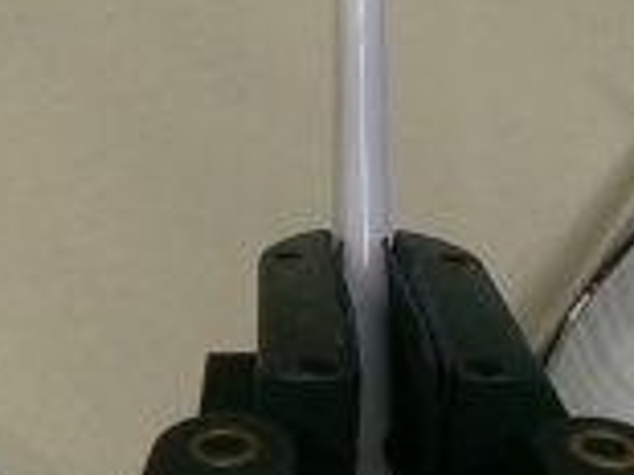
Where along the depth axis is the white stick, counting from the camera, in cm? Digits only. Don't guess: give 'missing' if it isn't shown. 13.0
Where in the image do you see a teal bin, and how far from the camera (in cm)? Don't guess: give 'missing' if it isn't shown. missing
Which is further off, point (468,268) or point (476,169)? point (476,169)
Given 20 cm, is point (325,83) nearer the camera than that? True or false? False
